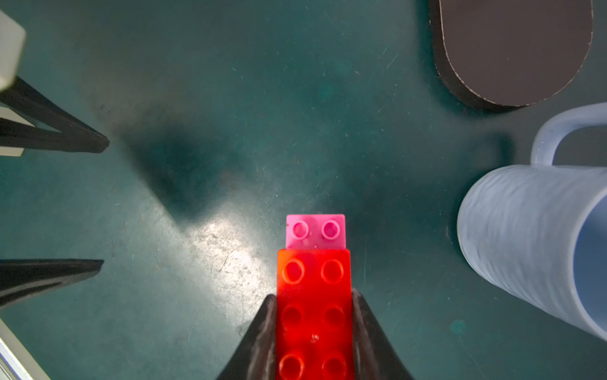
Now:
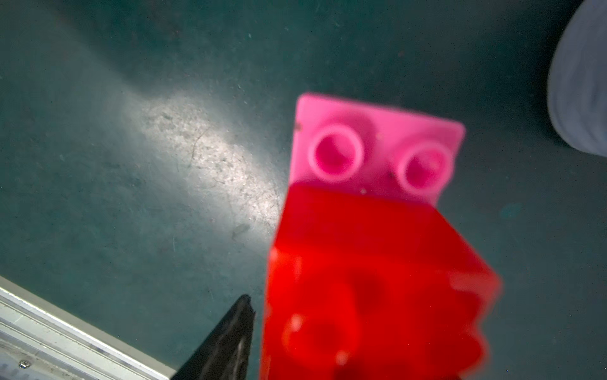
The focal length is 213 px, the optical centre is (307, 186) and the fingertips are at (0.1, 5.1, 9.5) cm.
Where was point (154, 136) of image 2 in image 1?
[202, 248]
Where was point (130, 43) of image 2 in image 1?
[205, 194]
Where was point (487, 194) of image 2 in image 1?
[437, 310]
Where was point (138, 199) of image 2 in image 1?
[174, 294]
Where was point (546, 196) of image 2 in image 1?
[481, 315]
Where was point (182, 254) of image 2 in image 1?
[194, 344]
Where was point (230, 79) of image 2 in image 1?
[261, 217]
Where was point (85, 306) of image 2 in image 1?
out of view
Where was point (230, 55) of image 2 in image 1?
[264, 204]
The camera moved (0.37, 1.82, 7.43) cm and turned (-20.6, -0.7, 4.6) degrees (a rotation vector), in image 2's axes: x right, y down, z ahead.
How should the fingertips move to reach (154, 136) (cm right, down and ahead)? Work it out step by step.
Match in image 1: (202, 248)
Lens distortion: small
Corrected for the turn = (202, 248) rotated by (20.6, 0.7, -4.6) degrees = (212, 177)
Disparity in x = 212 - 154 = 58 px
Pixels from centre = 212 - 307 = -95 px
Depth = (focal length * move right - pixels from centre * move ahead) / disparity = (213 * 0.37 - (-95) * 7.43) / 58 = (78.81 - (-705.85)) / 58 = 784.66 / 58 = 13.5 cm
Right of the camera ≈ -9.7 cm
Down from the camera ≈ -3.0 cm
From the fingertips = (right, down, depth) - fingertips = (-9.7, -3.0, 13.5) - (0.1, 5.1, 9.5) = (-9.8, -8.1, 4.0) cm
Between the fingers? no
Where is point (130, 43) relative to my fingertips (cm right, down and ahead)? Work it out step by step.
Match in image 1: (205, 194)
Lens distortion: small, but non-square pixels can throw off triangulation
Depth by eye ≈ 12.4 cm
Right of the camera ≈ -10.3 cm
Down from the camera ≈ -7.8 cm
From the fingertips = (right, down, depth) - fingertips = (-10.3, -7.8, 12.4) - (0.1, 5.1, 9.5) = (-10.4, -12.9, 2.9) cm
Between the fingers? no
